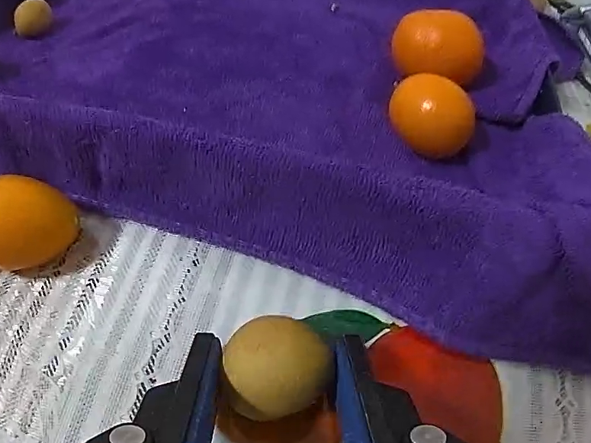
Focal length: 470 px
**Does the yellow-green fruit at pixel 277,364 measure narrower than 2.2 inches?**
Yes

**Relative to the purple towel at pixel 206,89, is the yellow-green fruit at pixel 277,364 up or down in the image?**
Down

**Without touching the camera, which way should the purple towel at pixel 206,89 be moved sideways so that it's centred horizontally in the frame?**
Right

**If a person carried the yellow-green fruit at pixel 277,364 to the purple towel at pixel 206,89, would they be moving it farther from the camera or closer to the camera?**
Farther

